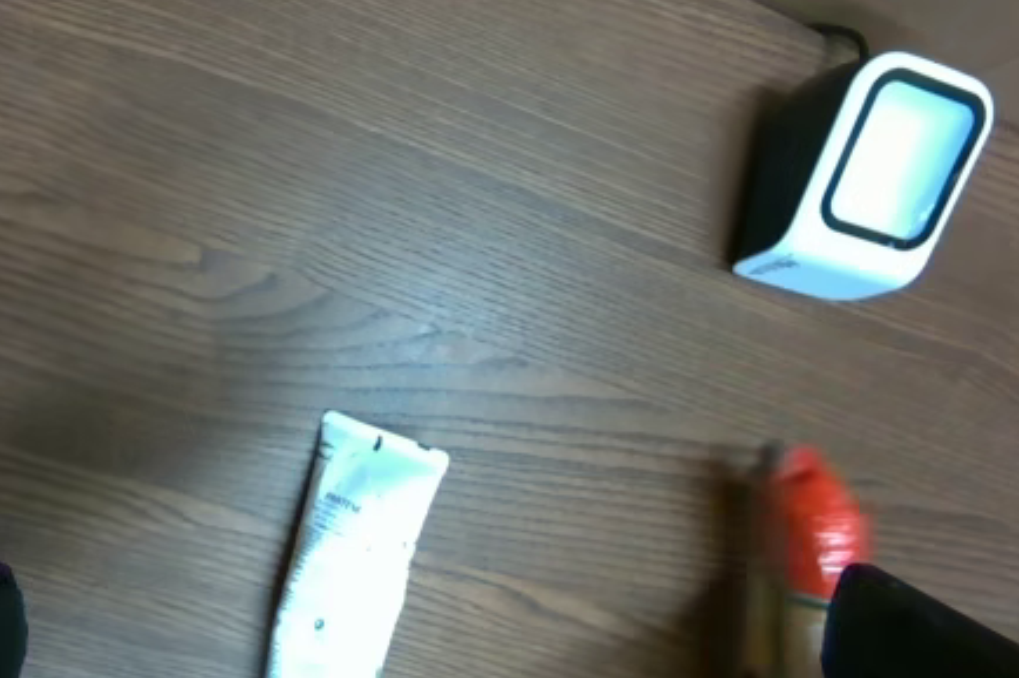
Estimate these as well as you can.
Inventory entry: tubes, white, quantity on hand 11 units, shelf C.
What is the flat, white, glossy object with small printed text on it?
A squeeze tube.
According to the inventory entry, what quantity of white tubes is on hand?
The quantity on hand is 11 units.
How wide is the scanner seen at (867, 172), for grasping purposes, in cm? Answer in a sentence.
For the scanner seen at (867, 172), the width is 11 cm.
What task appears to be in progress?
Possibly picking up and scanning items.
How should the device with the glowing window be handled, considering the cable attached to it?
Gently, without pulling its cable.
